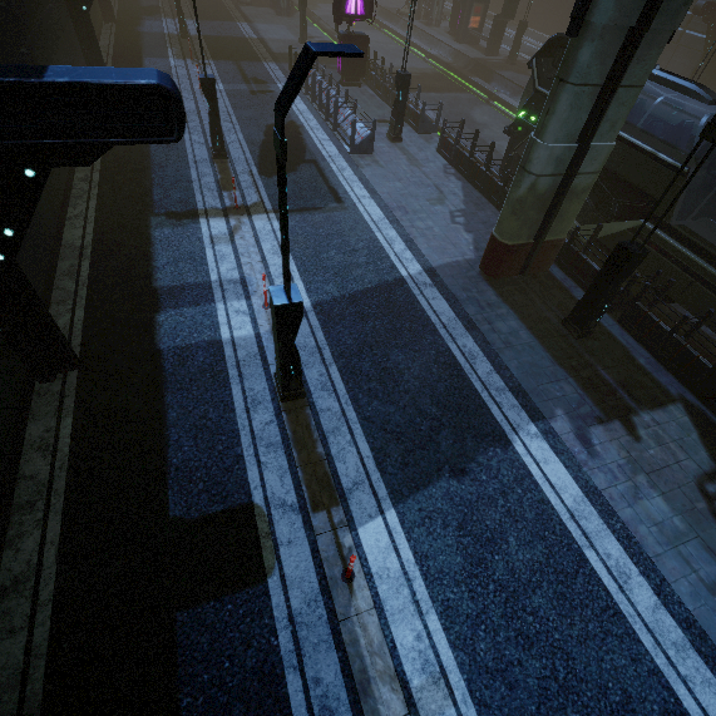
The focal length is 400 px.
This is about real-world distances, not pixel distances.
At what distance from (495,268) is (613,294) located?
305 cm

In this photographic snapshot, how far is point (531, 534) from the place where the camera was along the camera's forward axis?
22.0ft

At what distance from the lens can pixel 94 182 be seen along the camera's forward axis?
43.0ft

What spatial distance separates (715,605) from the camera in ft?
20.3

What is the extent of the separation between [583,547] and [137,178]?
1590cm

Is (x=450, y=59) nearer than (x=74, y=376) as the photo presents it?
No

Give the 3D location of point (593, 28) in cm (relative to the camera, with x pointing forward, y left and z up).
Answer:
(754, -435, 606)

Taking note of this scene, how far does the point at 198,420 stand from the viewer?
7.60 metres

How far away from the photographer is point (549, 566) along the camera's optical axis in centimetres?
638

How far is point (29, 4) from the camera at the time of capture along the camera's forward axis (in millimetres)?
12275

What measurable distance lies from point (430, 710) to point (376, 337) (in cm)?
679

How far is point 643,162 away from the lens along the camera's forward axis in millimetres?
10908

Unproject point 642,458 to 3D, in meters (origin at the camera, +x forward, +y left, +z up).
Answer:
(7.96, -5.76, -2.04)

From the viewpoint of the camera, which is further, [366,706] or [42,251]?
[42,251]

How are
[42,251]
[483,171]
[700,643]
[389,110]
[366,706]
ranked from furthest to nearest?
[389,110], [483,171], [42,251], [700,643], [366,706]

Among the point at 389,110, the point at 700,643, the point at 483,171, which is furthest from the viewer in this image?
the point at 389,110

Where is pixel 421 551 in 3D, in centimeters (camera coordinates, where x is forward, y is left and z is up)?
(635, -104, -312)

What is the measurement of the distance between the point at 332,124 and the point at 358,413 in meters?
14.9

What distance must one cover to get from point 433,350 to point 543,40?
4467 centimetres

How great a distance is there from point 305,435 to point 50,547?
13.6 ft

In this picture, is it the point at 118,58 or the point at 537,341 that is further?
the point at 118,58

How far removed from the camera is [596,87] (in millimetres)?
8310

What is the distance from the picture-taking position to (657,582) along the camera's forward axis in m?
6.35
